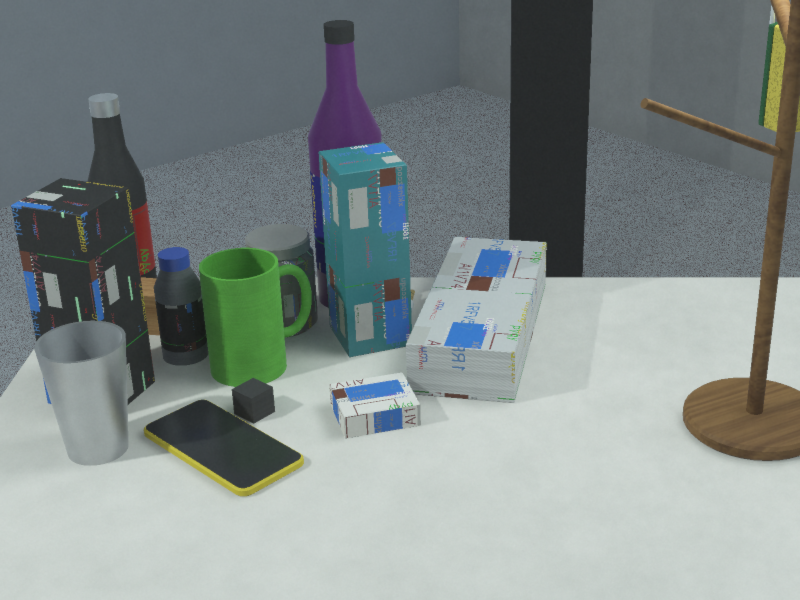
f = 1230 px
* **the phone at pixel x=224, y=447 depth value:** 1074 mm.
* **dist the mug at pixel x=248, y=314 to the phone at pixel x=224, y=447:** 138 mm.
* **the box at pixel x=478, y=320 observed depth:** 1173 mm.
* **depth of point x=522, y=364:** 1183 mm.
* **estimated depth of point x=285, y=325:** 1258 mm.
